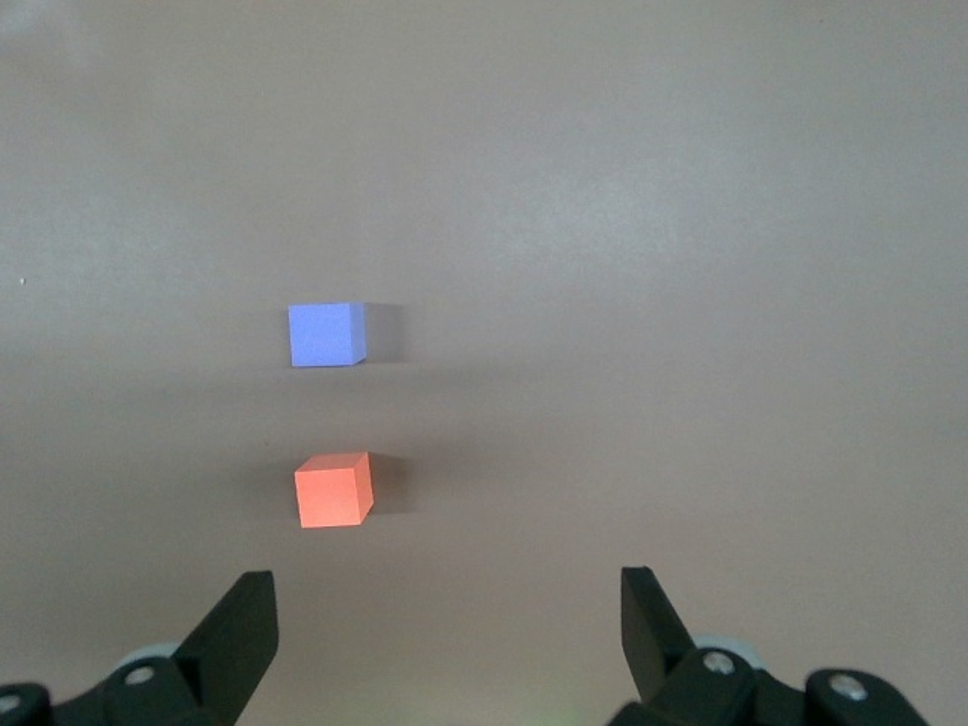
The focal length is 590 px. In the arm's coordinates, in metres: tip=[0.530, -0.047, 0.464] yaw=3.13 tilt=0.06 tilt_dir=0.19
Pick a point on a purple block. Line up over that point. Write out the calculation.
Purple block: pixel (325, 335)
Where the gripper would land: (498, 365)
Error right in the image ≈ -0.163 m
Error up in the image ≈ 0.038 m
Image right, in the arm's axes = (cos(yaw), sin(yaw)) = (cos(3.13), sin(3.13)) = (-1.000, 0.012)
Image up, in the arm's axes = (-sin(yaw), cos(yaw)) = (-0.012, -1.000)
Move = error right * image right + error up * image up = -0.163 * (-1.000, 0.012) + 0.038 * (-0.012, -1.000) = (0.163, -0.040) m
Target = tip + move = (0.530, -0.047) + (0.163, -0.040) = (0.693, -0.087) m
Distance to move = sqrt(0.163^2 + (-0.040)^2) = 0.168 m
Lined up before the move (within 0.02 m)? 0.168 >= 0.02, so no
